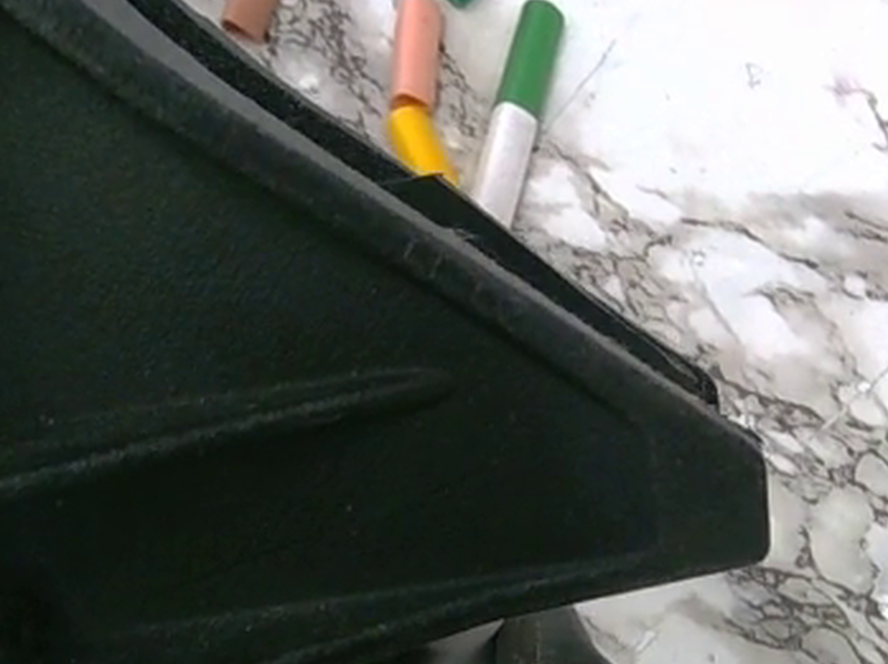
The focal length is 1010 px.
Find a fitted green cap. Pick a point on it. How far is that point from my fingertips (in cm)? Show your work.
Where the fingertips would meet: at (462, 583), depth ≈ 14.9 cm
Fitted green cap: at (530, 72), depth ≈ 26.1 cm
Forward = object depth - fingertip depth = 26.1 - 14.9 = 11.2 cm
Right of the fingertips ≈ 1.3 cm
Down from the fingertips ≈ -11.9 cm
Total distance = √(forward² + right² + down²) = √(11.2² + 1.3² + (-11.9)²) = 16.4 cm
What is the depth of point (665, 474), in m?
0.094
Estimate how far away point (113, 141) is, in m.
0.079
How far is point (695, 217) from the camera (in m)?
0.259
